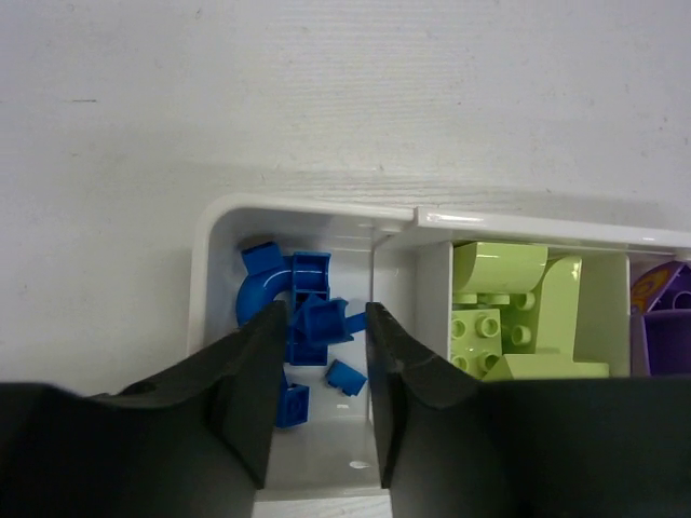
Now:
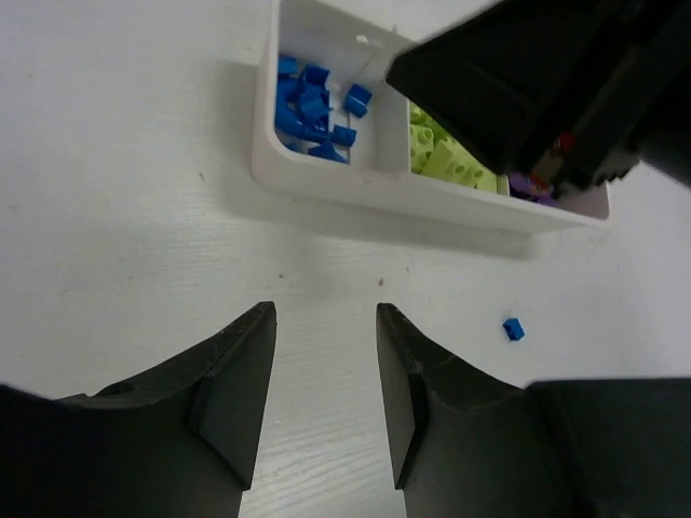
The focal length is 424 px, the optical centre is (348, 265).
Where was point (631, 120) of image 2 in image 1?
moved
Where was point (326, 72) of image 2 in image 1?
[326, 258]
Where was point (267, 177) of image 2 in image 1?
hidden
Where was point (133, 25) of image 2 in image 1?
[70, 231]
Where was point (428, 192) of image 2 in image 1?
hidden
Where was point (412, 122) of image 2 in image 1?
[466, 304]
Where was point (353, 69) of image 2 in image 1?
[369, 242]
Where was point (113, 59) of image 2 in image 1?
[46, 286]
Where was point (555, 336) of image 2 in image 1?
out of view
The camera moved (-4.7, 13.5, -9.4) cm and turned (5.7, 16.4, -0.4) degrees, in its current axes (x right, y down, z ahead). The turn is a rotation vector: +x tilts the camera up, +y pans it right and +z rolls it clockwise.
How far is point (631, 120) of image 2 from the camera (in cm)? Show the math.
In image 1: it moved, so can't triangulate
Depth ≈ 11.6 cm
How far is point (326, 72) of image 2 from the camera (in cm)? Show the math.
In image 1: (326, 258)
Lens distortion: small
Corrected for the turn = (326, 258) rotated by (-5.7, -16.4, 0.4) degrees = (198, 301)
Disparity in y = 301 − 72 = 229 px
Pixels from centre = 301 − 265 = 36 px
Depth = (focal length × move down − pixels from centre × move ahead) / disparity = (424 × 13.5 − 36 × (-9.4)) / 229 = (5724 − (-338.4)) / 229 = 6062.4 / 229 = 26.5 cm
